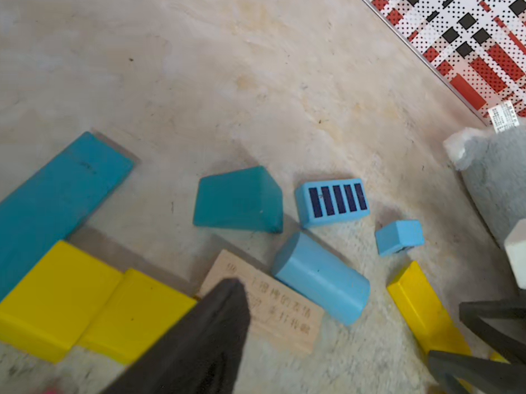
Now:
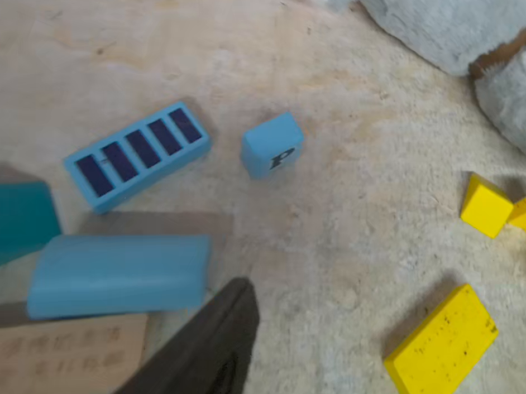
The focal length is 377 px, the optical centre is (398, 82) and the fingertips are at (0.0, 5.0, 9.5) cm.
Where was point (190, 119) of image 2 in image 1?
[363, 194]
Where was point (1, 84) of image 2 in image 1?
[273, 116]
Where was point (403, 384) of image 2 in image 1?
out of view
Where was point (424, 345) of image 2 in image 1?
out of view
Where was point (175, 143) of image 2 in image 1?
[354, 206]
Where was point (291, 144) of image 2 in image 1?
[417, 244]
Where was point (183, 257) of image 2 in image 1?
[358, 285]
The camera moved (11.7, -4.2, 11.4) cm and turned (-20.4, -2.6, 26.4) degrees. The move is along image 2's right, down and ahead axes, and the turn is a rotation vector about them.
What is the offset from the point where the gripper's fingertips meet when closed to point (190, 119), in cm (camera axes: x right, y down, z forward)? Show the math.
In image 1: (363, 194)
Lens distortion: small
With the camera's turn undone = (363, 194) rotated by (20.4, 2.6, -26.4) degrees = (402, 61)
Parallax in x = 402 - 190 = 212 px
Pixels from centre = 402 - 398 = 4 px
Depth = (focal length · move right - pixels from centre · move ahead) / parallax = (377 · 11.7 - 4 · 11.4) / 212 = (4410.9 - 45.6) / 212 = 4365.3 / 212 = 20.6 cm
Right of the camera = (x - centre x) · depth / focal length = (190 - 398) · 20.6 / 377 = -11.4 cm
Down from the camera = (y - centre y) · depth / focal length = (119 - 82) · 20.6 / 377 = 2.0 cm
From the fingertips = (right, down, depth) - fingertips = (-11.4, 2.0, 20.6) - (0.0, 5.0, 9.5) = (-11.4, -3.0, 11.1) cm
Between the fingers? no
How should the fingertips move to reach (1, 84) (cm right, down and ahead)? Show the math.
In image 1: (273, 116)
Lens distortion: small
With the camera's turn undone = (273, 116) rotated by (20.4, 2.6, -26.4) degrees = (288, 34)
Parallax in x = 288 - 1 = 287 px
Pixels from centre = 288 - 398 = -110 px
Depth = (focal length · move right - pixels from centre · move ahead) / parallax = (377 · 11.7 - (-110) · 11.4) / 287 = (4410.9 - (-1254)) / 287 = 5664.9 / 287 = 19.7 cm
Right of the camera ≈ -20.9 cm
Down from the camera ≈ 0.1 cm
From the fingertips = (right, down, depth) - fingertips = (-20.9, 0.1, 19.7) - (0.0, 5.0, 9.5) = (-20.9, -4.9, 10.2) cm
Between the fingers? no
